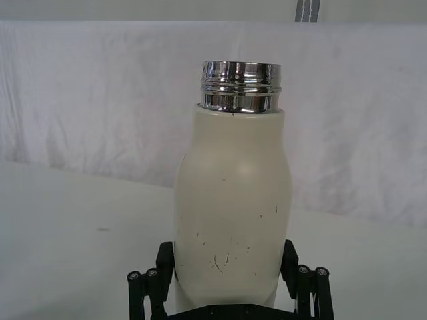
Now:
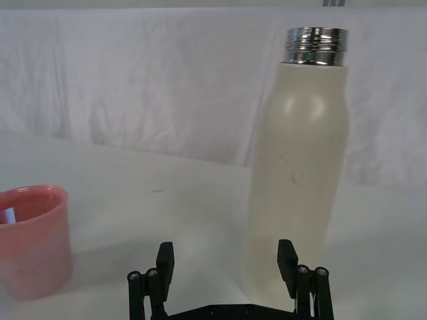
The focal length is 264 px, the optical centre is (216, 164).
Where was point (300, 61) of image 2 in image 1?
[219, 107]
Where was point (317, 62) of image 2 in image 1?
[241, 109]
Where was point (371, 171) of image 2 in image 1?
[347, 197]
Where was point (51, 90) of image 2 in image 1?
[3, 107]
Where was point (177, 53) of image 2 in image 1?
[139, 70]
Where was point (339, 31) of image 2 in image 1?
[267, 66]
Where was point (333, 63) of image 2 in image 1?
[264, 110]
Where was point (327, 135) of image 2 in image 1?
[258, 212]
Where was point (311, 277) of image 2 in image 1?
on the gripper
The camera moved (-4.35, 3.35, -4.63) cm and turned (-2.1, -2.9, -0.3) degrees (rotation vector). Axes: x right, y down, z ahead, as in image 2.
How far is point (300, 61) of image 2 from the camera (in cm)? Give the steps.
Match in image 1: (219, 107)
Lens distortion: small
Without the rotation = (219, 107) rotated by (2.1, 2.9, 0.3) degrees = (233, 97)
Disparity in x = 233 - 300 = -67 px
Pixels from centre = 233 - 216 = 17 px
Depth = (focal length * move right - pixels from centre * move ahead) / disparity = (264 * (-4.35) - 17 * (-4.63)) / (-67) = (-1148.4 - (-78.71)) / (-67) = -1069.69 / (-67) = 16.0 cm
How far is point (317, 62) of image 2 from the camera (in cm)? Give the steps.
Match in image 1: (241, 109)
Lens distortion: small
Without the rotation = (241, 109) rotated by (2.1, 2.9, 0.3) degrees = (255, 99)
Disparity in x = 255 - 317 = -62 px
Pixels from centre = 255 - 216 = 39 px
Depth = (focal length * move right - pixels from centre * move ahead) / disparity = (264 * (-4.35) - 39 * (-4.63)) / (-62) = (-1148.4 - (-180.57)) / (-62) = -967.83 / (-62) = 15.6 cm
